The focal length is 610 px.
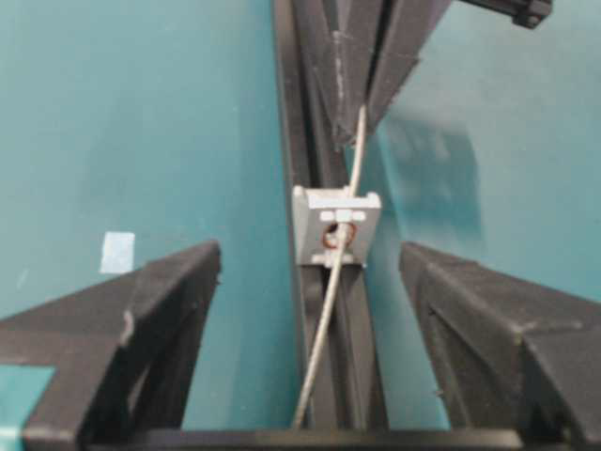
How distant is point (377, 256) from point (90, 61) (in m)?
0.170

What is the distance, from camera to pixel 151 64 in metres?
0.298

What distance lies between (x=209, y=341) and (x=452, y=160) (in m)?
0.138

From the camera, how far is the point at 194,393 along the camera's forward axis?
19.7 cm

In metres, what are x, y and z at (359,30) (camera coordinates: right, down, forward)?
(0.018, -0.057, 0.172)

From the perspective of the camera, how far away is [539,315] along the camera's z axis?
0.091 metres

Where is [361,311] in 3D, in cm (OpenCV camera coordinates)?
(1.8, 2.2, 17.4)

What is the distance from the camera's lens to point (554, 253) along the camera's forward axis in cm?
24.5

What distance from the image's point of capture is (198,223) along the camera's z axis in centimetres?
24.0

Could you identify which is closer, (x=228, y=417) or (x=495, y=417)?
(x=495, y=417)

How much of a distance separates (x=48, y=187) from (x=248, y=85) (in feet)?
0.345

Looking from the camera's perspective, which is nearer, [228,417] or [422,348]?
[228,417]

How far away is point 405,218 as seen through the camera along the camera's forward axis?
9.84 inches

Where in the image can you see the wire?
[330,311]

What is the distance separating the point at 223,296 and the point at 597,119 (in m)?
0.208

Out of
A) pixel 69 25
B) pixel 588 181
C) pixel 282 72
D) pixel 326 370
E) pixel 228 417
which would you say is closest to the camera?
pixel 326 370

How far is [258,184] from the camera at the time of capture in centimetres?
25.5

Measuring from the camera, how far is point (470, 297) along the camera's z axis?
0.104 meters
